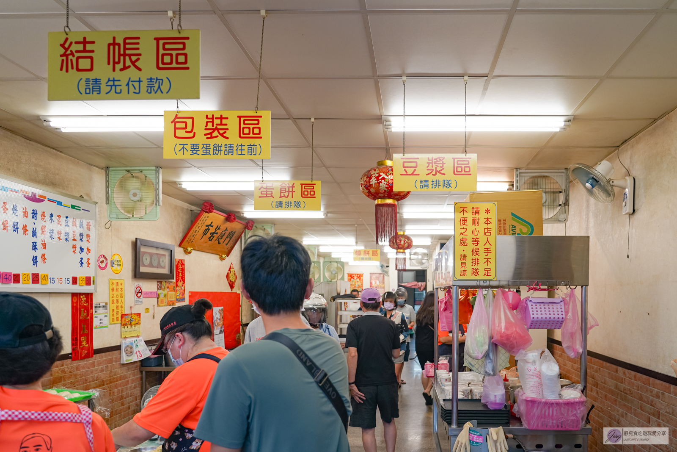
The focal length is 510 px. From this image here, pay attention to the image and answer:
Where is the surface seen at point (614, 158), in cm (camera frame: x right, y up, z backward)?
(309, 75, -570)

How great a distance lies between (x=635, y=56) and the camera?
11.3 ft

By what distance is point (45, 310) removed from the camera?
1522mm

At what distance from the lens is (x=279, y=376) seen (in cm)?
125

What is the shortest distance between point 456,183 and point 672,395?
98.7 inches

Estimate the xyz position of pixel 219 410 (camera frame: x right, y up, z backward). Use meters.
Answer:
(-0.28, -0.44, -1.22)

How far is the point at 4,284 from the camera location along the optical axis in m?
4.60

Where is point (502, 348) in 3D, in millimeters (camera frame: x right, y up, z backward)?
(1190, -887, -3709)

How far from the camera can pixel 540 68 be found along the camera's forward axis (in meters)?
3.67

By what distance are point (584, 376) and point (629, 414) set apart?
67.2 inches

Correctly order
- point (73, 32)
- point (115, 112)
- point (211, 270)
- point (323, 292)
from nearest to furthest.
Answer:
point (73, 32) < point (115, 112) < point (211, 270) < point (323, 292)

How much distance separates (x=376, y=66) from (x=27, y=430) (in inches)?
120

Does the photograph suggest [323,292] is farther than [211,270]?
Yes

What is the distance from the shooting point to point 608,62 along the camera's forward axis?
140 inches

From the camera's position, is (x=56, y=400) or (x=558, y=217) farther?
(x=558, y=217)

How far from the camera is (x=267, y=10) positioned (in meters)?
2.97

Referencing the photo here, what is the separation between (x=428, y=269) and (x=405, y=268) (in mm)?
5232

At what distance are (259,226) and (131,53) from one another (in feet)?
29.4

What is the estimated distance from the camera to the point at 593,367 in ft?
20.0

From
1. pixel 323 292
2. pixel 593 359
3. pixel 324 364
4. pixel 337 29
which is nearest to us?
pixel 324 364

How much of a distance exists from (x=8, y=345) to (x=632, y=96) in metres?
4.48

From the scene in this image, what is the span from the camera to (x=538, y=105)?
4391 millimetres

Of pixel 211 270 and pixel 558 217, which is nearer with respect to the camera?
pixel 558 217
